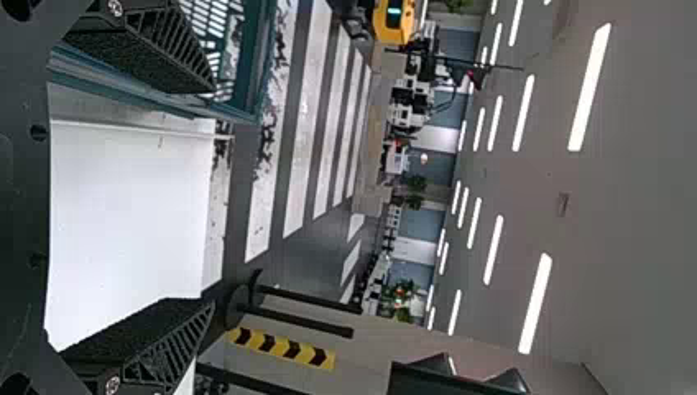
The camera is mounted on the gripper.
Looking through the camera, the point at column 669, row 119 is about 237 centimetres away.
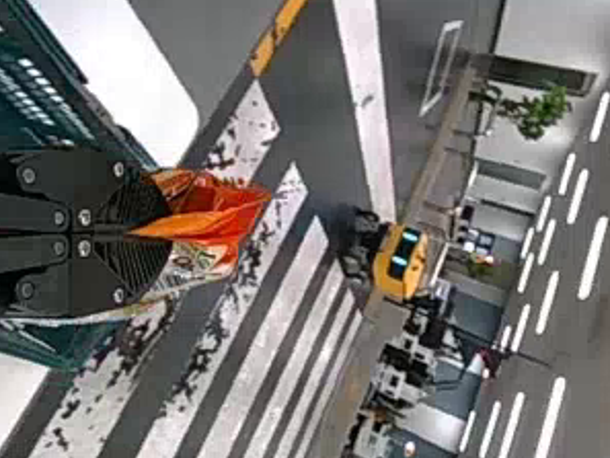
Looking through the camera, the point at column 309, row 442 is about 577 centimetres away.
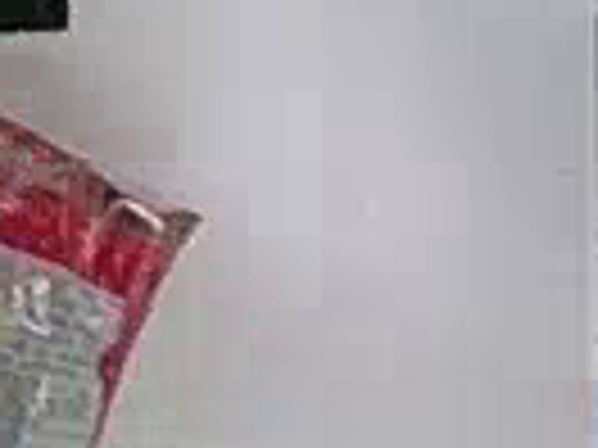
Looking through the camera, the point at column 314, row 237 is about 40 centimetres away.
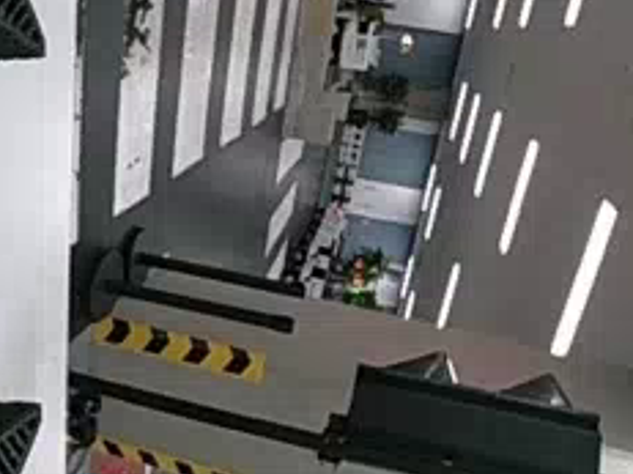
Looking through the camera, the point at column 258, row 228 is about 657 centimetres away.
